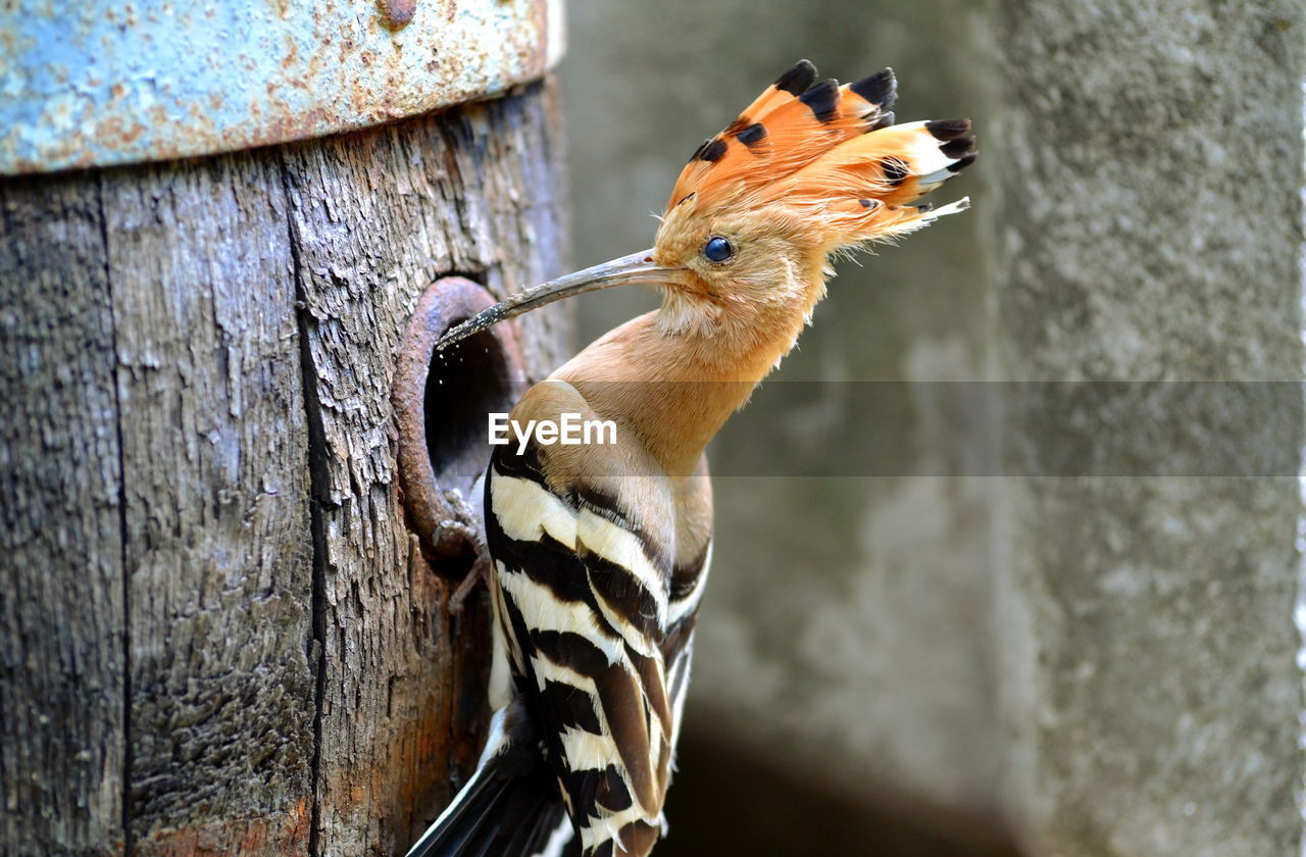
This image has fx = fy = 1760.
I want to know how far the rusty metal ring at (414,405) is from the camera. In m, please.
That's 0.346 metres.
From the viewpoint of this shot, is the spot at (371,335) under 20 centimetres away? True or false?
False.
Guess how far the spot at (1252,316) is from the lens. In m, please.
Roughly 0.438 metres from the viewpoint.
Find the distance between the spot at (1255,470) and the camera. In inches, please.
Its depth is about 17.8 inches.
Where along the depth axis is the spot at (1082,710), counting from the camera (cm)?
48.6 centimetres from the camera.
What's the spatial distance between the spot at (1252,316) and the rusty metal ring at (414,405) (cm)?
~21.9 centimetres
